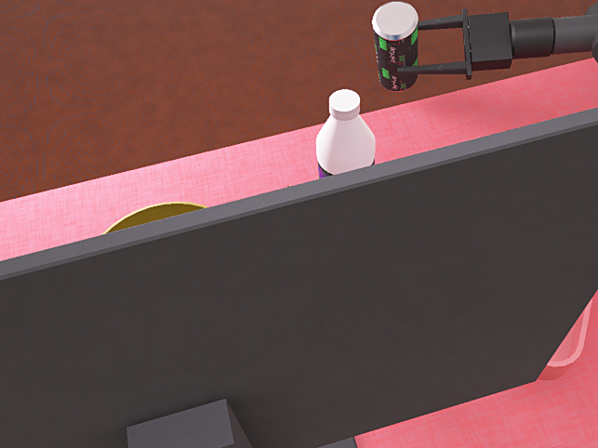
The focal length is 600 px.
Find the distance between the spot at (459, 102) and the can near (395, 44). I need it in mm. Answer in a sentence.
They're about 181 millimeters apart.

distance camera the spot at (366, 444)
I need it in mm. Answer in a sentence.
It's roughly 580 millimeters from the lens.

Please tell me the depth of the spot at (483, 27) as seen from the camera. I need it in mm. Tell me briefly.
Depth: 727 millimeters.

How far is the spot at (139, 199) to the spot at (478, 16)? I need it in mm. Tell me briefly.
Around 489 millimeters.

